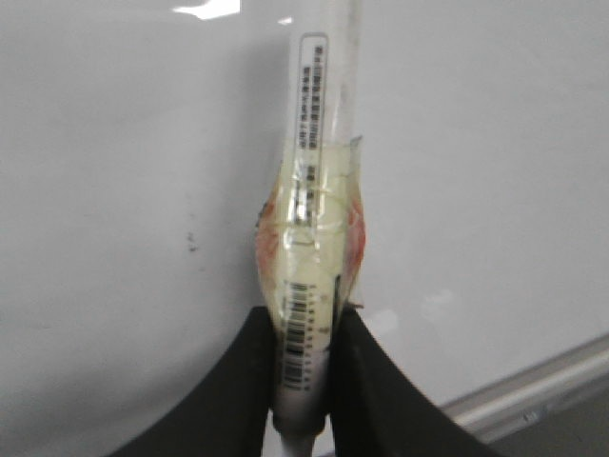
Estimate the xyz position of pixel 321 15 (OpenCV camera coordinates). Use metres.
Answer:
(0.003, -0.039, 0.096)

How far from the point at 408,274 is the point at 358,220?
2.96 inches

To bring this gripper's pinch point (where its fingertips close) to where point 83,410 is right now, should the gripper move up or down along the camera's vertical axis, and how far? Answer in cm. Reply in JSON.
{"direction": "down", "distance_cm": 3.5}

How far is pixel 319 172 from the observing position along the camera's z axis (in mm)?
97

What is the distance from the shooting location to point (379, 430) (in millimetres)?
68

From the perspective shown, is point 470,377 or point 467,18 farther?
point 470,377

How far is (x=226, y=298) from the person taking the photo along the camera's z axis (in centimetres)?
16.1

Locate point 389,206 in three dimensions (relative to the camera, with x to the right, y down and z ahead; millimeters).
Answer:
(30, -1, 168)

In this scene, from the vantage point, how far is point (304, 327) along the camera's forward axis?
0.333ft

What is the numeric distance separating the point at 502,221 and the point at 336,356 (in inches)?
4.40

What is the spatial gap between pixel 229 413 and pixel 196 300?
9.0 centimetres

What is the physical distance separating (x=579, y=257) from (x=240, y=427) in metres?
0.185

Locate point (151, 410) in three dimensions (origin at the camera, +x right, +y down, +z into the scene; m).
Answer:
(-0.054, 0.071, 0.166)

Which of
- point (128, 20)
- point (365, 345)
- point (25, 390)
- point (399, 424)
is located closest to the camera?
point (399, 424)

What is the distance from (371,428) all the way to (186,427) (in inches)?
1.04

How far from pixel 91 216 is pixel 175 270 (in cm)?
3.0

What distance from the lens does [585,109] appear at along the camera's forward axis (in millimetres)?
179

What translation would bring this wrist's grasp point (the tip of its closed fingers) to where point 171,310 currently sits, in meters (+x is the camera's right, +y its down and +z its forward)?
(-0.044, 0.001, 0.040)

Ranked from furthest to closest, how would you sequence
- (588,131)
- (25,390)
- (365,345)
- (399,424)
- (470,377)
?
(470,377) → (588,131) → (25,390) → (365,345) → (399,424)

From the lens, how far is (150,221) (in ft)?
0.476

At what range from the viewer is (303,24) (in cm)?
9.7

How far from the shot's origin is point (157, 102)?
135mm

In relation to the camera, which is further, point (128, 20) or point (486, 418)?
point (486, 418)

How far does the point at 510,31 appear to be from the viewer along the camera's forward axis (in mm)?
160

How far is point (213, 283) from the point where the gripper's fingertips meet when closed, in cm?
5.2

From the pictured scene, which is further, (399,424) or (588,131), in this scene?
(588,131)

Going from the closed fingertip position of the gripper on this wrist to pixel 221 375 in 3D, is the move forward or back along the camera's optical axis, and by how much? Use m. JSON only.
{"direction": "back", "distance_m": 0.034}
